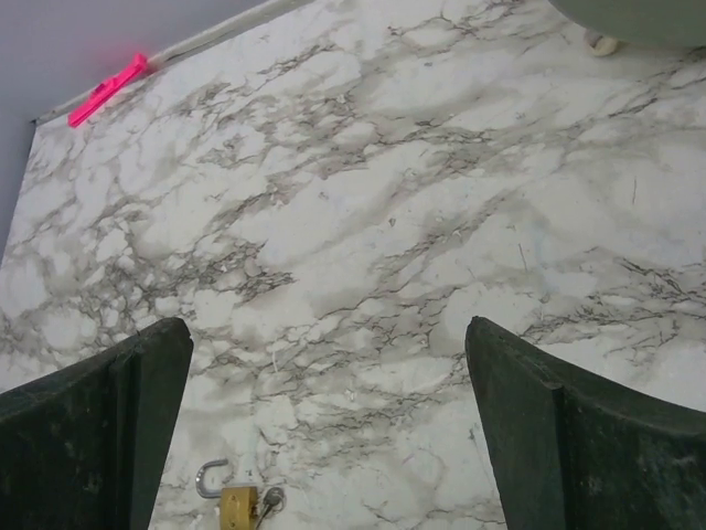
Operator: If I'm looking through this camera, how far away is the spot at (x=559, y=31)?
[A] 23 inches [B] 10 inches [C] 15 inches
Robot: [C] 15 inches
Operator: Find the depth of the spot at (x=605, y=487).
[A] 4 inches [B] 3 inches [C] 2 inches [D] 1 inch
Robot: [B] 3 inches
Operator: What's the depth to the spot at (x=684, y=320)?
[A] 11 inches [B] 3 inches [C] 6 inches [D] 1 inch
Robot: [A] 11 inches
